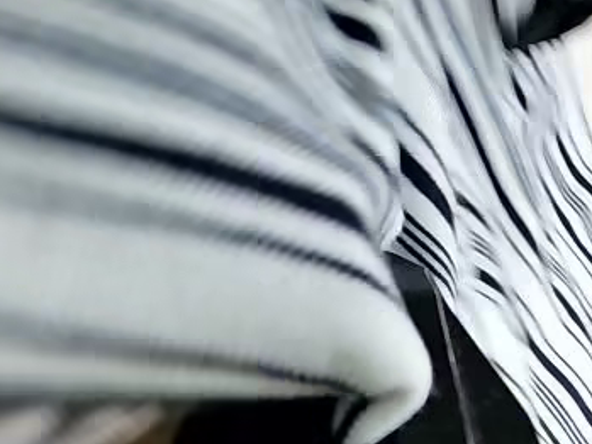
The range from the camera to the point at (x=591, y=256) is 8.1 inches.
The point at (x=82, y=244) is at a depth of 3.1 inches.
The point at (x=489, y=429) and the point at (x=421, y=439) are 0.3 inches apart.
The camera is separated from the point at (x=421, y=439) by 2.1 inches.
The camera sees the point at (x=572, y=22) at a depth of 6.1 inches.
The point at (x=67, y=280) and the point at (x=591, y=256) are 8.1 inches apart.
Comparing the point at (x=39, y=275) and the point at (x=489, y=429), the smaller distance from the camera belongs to the point at (x=489, y=429).
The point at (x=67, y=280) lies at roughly 3.0 inches from the camera.
